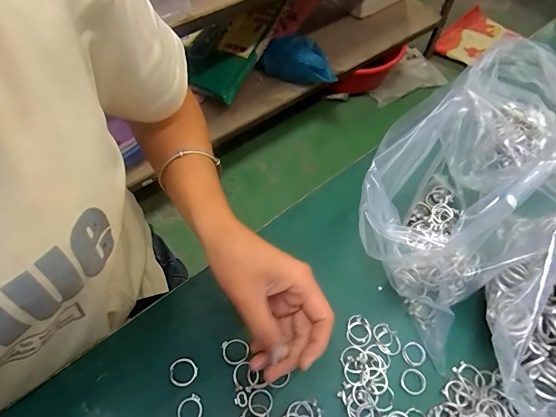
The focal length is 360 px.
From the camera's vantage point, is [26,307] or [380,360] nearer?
[26,307]

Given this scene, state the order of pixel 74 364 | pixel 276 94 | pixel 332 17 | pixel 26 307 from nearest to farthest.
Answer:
pixel 26 307
pixel 74 364
pixel 276 94
pixel 332 17

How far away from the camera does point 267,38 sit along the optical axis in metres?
1.184

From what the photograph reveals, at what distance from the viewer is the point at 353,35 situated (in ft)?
4.796

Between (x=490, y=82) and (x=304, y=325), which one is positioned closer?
(x=304, y=325)

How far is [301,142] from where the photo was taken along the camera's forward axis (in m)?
1.429

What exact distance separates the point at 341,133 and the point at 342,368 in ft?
3.881

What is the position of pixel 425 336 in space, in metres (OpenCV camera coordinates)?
(0.132, 0.114, 0.326)

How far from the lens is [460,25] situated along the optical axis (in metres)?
1.825

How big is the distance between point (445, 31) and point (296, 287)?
2.052 metres

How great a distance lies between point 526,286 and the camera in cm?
27.7

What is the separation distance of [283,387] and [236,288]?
0.346ft

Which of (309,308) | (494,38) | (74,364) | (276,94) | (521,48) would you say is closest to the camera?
(309,308)

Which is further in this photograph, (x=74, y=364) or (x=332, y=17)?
(x=332, y=17)

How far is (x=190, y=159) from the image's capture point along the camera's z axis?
0.337m

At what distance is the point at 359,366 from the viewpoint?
1.023 ft

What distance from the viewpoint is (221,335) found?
323mm

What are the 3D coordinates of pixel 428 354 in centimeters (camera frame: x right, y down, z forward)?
(13.2, 12.9, 32.0)

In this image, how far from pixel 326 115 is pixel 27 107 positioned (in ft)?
4.414

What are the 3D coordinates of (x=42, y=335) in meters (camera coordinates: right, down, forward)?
(-0.151, 0.081, 0.234)

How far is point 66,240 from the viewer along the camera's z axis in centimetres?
20.5

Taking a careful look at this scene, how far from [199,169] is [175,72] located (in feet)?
0.284

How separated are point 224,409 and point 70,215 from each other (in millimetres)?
195
